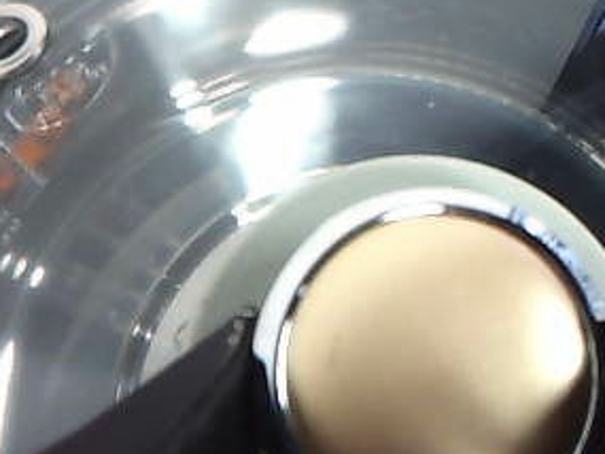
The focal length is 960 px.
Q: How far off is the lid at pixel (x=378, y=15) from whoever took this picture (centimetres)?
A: 19.7
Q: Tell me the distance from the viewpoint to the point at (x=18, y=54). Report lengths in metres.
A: 0.187
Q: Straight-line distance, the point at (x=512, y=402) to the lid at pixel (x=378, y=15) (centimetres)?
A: 10.9
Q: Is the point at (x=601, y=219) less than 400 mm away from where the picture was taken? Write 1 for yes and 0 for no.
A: 1
